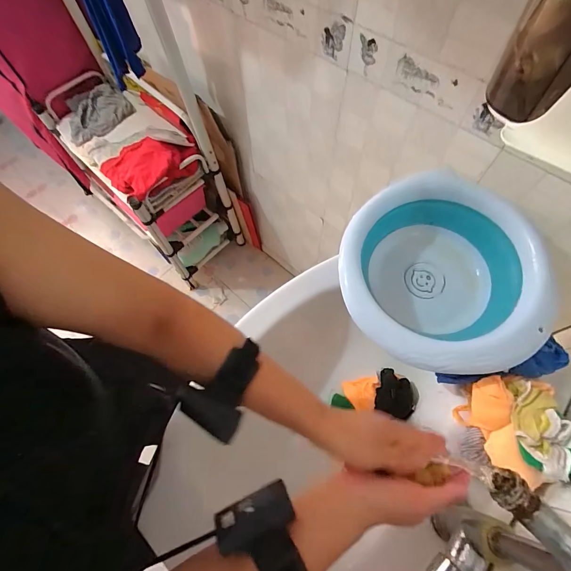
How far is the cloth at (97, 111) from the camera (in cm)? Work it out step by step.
Edge pixels: (71, 139), (134, 108)
Physical size ~ 24.4 cm
Size in the image = sqrt((134 - 71)**2 + (139 - 108)**2) = 70 px
Focal length ~ 320 px
Depth = focal length * physical size / size in the image = 320 * 24.4 / 70 = 111.5 cm
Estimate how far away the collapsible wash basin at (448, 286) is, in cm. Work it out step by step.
Edge pixels: (338, 274), (553, 274)
Physical size ~ 33.8 cm
Size in the image = 553 - 338 = 215 px
Depth = focal length * physical size / size in the image = 320 * 33.8 / 215 = 50.3 cm
